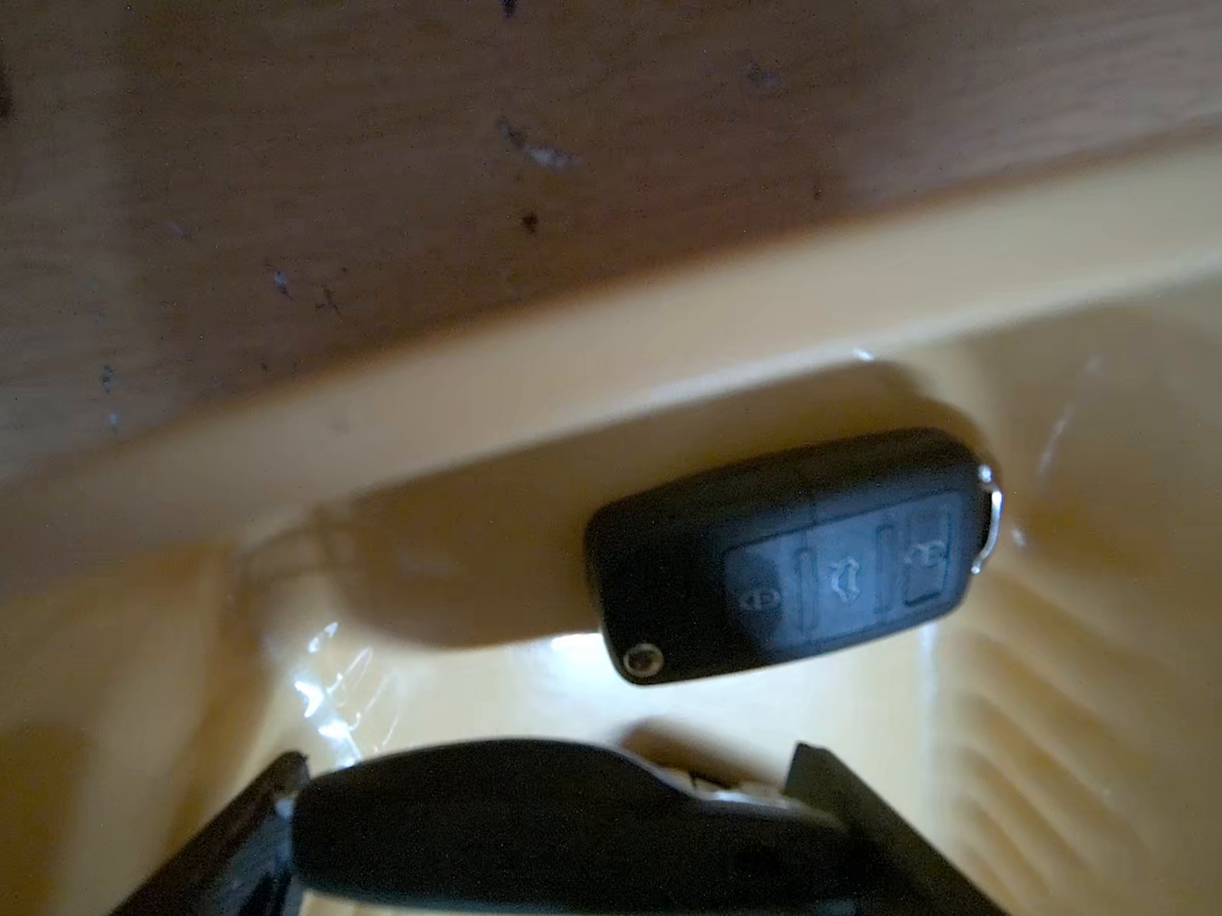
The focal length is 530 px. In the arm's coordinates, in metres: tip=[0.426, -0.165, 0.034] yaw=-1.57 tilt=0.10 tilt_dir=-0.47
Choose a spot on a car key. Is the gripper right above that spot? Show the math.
Car key: at (571, 823)
Where the gripper would land: (538, 686)
Offset right in the picture ≈ 0.002 m
Offset up in the picture ≈ 0.018 m (as if seen from straight overhead; perspective puts the point's pixel below the landing spot)
Picture right, in the arm's axes = (cos(yaw), sin(yaw)) = (cos(-1.57), sin(-1.57)) = (0.001, -1.000)
Picture up, in the arm's axes = (-sin(yaw), cos(yaw)) = (1.000, 0.001)
Move = offset right × picture right + offset up × picture up = 0.002 × (0.001, -1.000) + 0.018 × (1.000, 0.001) = (0.018, -0.002) m
Goal = tip + move = (0.426, -0.165) + (0.018, -0.002) = (0.444, -0.167) m
Distance to move = √(0.018² + (-0.002)²) = 0.018 m
Lined up (within 0.02 m)? 0.018 < 0.02, so yes
